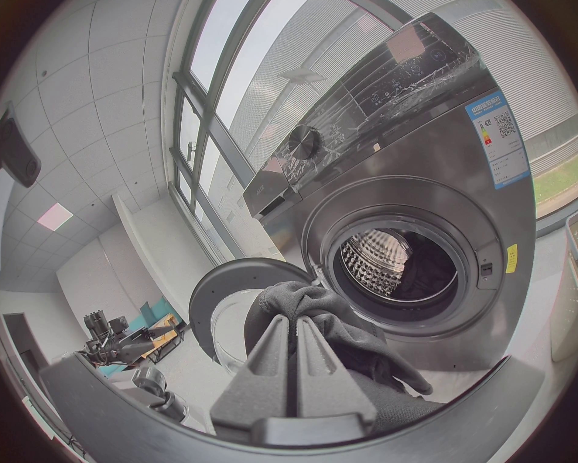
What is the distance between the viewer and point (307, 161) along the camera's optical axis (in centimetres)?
26.8

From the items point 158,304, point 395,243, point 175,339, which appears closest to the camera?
point 395,243

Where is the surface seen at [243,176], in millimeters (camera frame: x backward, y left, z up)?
(-1347, 409, 497)

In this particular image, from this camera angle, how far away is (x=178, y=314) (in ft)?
7.981

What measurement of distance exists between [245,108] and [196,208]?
274.1 centimetres

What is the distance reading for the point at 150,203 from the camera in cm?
321.2

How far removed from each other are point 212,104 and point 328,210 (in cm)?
177.8

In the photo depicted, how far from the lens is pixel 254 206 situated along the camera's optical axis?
1.493 feet

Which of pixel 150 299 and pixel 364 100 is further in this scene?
pixel 150 299

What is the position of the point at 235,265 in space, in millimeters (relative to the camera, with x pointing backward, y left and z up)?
(-408, 144, -92)

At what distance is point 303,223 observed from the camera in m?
0.373

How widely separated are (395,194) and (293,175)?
7.48 inches

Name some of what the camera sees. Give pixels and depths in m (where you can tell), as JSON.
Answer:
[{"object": "drum", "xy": [398, 266], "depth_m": 0.526}, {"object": "garment", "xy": [343, 333]}]

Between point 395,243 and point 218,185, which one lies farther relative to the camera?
point 218,185

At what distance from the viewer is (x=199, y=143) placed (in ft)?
5.804

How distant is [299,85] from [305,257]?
100.4cm

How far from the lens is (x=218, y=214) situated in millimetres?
2544

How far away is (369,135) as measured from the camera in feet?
0.602
